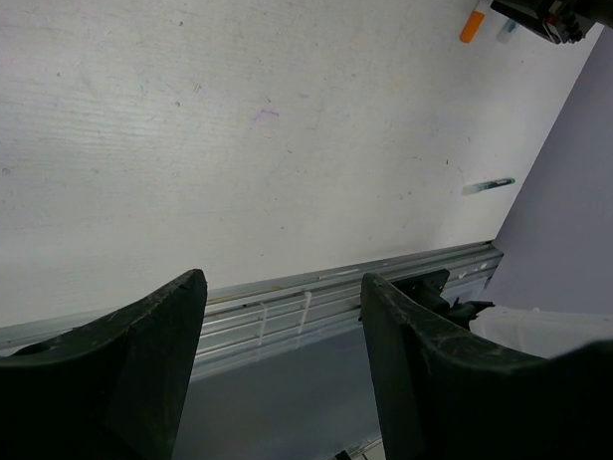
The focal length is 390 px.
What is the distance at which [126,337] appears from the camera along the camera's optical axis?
0.276 ft

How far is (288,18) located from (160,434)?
12.35 inches

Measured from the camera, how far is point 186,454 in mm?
539

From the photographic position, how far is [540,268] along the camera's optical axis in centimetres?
77.6

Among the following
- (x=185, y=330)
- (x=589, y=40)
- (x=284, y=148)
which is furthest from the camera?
(x=589, y=40)

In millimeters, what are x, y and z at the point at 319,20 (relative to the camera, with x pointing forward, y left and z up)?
(334, -11, 178)

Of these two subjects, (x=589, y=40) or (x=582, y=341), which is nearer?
(x=582, y=341)

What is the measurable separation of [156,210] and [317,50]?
0.20 meters

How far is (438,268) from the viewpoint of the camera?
0.70m

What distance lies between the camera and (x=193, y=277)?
0.14 m

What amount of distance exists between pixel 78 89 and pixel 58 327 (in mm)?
204

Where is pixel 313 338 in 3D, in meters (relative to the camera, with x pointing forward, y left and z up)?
(0.579, -0.011, -0.160)

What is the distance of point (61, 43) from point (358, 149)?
0.959 ft

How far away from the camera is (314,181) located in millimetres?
424

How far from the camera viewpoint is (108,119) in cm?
27.5

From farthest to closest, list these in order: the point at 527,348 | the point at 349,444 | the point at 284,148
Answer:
the point at 349,444
the point at 527,348
the point at 284,148

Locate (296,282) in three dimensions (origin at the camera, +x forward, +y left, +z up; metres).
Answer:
(0.494, 0.013, -0.066)

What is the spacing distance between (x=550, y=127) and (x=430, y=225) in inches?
11.91

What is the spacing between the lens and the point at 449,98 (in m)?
0.49

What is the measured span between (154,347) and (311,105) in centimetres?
31.5

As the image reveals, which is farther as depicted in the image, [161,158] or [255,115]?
[255,115]

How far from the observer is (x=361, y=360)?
711 millimetres

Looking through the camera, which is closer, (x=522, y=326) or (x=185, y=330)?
(x=185, y=330)
